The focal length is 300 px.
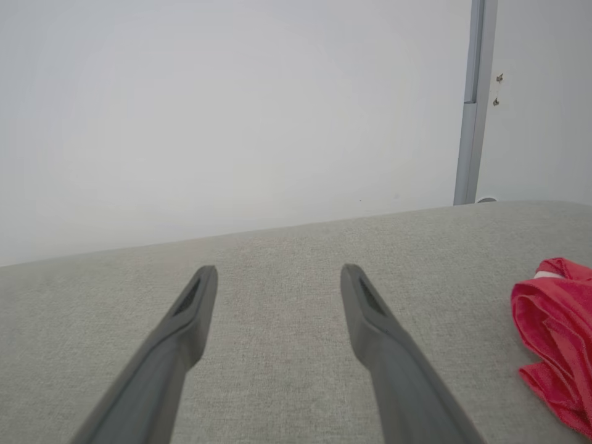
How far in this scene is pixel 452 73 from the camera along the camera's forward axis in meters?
0.495

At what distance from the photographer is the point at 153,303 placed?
0.969 feet

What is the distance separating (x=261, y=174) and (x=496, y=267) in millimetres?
393

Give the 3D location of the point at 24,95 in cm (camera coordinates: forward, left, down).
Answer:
(48.1, 47.0, -22.0)

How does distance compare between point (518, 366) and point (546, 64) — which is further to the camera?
point (546, 64)

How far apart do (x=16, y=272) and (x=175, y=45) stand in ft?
1.419

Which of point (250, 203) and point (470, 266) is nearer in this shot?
point (470, 266)

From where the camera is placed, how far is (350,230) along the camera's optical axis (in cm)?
37.8

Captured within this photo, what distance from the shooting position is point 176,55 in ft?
1.529

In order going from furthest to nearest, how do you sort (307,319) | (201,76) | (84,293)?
(201,76) → (84,293) → (307,319)

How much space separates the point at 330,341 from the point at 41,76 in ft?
2.000

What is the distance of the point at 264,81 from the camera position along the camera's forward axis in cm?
49.1

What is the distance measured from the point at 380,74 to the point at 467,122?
17.2cm

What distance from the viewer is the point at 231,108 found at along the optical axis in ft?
1.671

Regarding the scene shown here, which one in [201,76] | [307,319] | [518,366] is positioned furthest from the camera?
[201,76]

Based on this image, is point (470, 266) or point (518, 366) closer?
point (518, 366)

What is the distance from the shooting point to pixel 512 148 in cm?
56.0

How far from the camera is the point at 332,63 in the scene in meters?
0.483

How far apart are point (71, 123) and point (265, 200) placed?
1.230ft

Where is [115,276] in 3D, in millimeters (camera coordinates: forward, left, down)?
(359, 222, 68)

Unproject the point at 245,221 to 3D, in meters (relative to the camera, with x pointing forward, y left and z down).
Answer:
(0.612, 0.102, 0.000)

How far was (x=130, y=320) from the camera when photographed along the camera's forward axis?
0.278 metres

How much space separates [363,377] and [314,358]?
3.5cm
